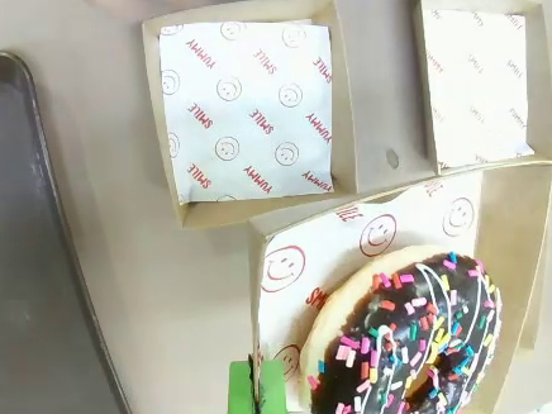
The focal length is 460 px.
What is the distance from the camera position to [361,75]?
339mm

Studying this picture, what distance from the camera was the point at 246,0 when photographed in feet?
1.02

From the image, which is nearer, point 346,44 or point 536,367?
point 346,44

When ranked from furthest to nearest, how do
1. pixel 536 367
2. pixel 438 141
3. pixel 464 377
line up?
pixel 536 367, pixel 438 141, pixel 464 377

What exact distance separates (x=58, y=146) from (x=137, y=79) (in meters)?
0.08

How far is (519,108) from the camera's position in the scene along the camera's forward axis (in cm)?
37.3

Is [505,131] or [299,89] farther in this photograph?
[505,131]

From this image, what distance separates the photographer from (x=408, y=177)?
37.0cm

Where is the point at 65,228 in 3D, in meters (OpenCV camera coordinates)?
(-0.158, 0.014, 0.319)

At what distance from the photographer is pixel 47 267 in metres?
0.32

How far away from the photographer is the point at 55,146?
1.012ft

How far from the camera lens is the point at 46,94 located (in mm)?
298

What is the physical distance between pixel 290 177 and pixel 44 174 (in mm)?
185

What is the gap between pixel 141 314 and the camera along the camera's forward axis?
1.159 feet

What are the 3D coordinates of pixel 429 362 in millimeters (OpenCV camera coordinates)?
(63, 62, 172)

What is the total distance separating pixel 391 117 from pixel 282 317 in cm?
24.7

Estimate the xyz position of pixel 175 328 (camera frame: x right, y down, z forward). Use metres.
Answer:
(-0.083, 0.100, 0.362)

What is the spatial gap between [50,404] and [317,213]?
35.0 centimetres

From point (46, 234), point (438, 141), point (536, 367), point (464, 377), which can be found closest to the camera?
point (464, 377)

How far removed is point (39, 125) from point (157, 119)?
3.47 inches

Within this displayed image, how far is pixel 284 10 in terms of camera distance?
0.32 m

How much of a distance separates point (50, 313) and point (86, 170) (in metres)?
0.12
